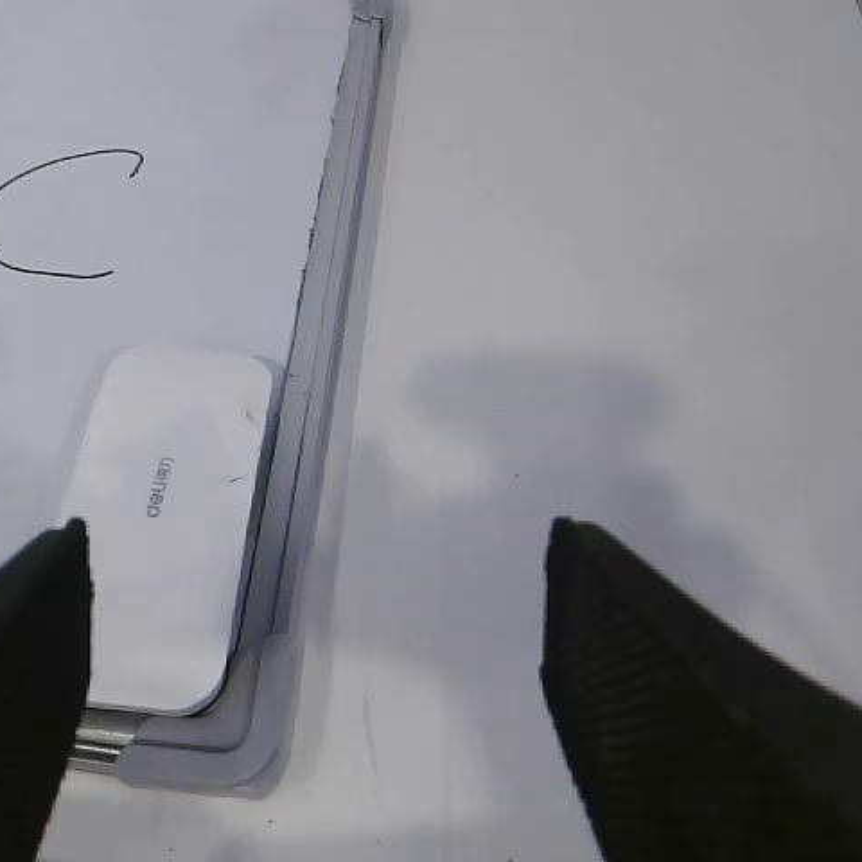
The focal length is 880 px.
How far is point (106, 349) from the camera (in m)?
0.369
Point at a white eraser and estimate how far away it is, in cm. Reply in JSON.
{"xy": [162, 489], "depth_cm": 29.7}
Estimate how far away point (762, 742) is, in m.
0.071
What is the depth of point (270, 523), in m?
0.325
